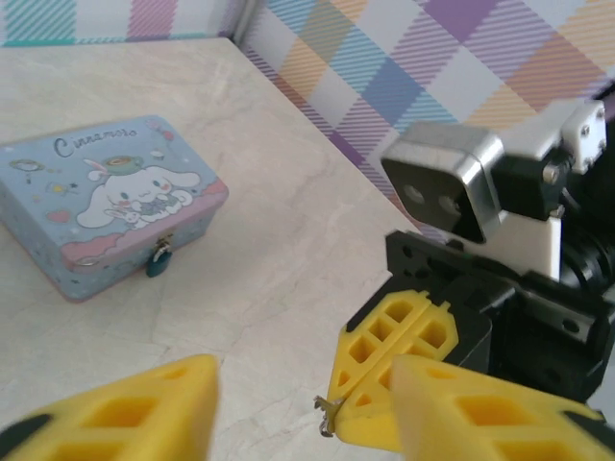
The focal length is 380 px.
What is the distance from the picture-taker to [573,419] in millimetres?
61

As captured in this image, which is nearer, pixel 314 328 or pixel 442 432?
pixel 442 432

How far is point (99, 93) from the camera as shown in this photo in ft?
1.64

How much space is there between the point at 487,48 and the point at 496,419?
0.65 metres

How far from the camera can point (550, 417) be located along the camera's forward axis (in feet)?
0.20

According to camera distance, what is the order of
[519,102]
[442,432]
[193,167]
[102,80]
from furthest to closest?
1. [519,102]
2. [102,80]
3. [193,167]
4. [442,432]

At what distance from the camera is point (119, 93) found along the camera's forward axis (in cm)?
51.8

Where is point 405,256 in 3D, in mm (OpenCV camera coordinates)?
(53, 13, 193)

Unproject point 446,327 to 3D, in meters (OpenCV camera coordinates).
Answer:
(0.057, 0.037, 0.148)

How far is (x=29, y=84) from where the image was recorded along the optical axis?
1.480 ft

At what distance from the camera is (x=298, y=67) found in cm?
77.2

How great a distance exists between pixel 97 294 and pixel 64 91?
0.29 m

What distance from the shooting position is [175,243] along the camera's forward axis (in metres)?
0.40

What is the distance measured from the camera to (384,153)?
0.15 m

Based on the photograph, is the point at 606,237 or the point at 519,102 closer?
the point at 606,237

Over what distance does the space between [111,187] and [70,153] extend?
49 millimetres

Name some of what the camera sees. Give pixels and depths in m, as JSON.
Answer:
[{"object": "key", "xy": [329, 413], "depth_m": 0.146}, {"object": "pale blue cartoon tin", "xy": [106, 202], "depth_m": 0.327}, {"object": "tiny bluish padlock", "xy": [158, 256], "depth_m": 0.370}]

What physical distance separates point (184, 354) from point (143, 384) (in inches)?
12.22
